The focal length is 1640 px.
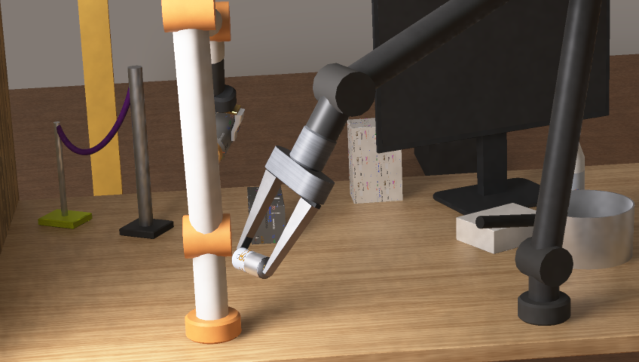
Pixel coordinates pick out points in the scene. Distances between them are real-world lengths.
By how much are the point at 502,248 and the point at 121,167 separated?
3.272 metres

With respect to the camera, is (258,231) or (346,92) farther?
(258,231)

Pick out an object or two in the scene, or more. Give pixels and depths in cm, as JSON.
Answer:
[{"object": "pot", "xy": [585, 233], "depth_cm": 285.7}, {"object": "monitor", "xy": [482, 90], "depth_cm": 321.4}]

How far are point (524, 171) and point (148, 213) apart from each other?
0.829m

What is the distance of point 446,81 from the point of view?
124.98 inches

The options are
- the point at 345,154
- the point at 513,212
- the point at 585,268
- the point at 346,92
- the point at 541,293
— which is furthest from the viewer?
the point at 345,154

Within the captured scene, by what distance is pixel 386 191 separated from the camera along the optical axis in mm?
3303

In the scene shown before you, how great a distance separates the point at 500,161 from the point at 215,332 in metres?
0.905

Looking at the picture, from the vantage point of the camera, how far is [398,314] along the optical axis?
270.3 cm

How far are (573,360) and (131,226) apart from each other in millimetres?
1453

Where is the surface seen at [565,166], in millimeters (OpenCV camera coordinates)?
(387, -23, 2584)

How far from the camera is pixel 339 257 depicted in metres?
2.992

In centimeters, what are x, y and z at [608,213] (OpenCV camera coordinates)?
(52.7, 5.8, 299.9)

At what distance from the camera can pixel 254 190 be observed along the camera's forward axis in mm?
3168

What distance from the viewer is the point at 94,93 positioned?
173.17 inches

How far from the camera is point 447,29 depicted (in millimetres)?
2393

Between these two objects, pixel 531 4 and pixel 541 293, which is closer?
pixel 541 293

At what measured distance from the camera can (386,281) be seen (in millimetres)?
2858
